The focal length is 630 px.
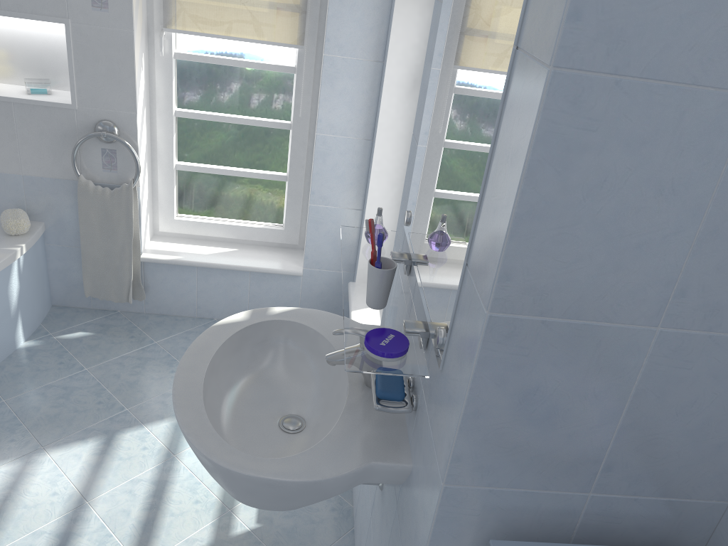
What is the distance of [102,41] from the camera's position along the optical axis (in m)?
2.53

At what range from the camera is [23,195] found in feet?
9.26

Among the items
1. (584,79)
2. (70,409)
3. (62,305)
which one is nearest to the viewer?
(584,79)

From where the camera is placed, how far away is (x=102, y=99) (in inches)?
104

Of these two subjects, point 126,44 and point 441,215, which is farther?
point 126,44

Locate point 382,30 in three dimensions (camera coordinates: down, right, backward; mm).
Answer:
(-986, 74, -2560)

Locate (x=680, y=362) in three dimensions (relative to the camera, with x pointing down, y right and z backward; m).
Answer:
(0.13, 0.47, -0.94)

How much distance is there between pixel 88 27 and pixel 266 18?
2.33 feet

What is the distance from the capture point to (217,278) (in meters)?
3.06

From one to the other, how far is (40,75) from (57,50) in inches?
5.5

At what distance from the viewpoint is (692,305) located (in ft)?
2.92

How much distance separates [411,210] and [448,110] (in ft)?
1.22

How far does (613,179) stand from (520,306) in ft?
0.68

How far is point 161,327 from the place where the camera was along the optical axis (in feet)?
10.00

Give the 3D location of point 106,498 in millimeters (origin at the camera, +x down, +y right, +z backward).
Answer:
(763, -871, -2132)

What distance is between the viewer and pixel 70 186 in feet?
9.22

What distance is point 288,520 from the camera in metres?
2.15

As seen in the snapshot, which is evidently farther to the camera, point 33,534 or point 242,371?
point 33,534

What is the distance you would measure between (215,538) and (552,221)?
171 centimetres

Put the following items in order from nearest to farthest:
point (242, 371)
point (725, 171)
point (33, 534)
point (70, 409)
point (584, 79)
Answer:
point (584, 79) → point (725, 171) → point (242, 371) → point (33, 534) → point (70, 409)

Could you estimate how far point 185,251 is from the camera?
10.0 ft

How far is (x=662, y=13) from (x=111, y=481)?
218 centimetres

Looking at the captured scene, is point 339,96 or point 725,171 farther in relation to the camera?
point 339,96
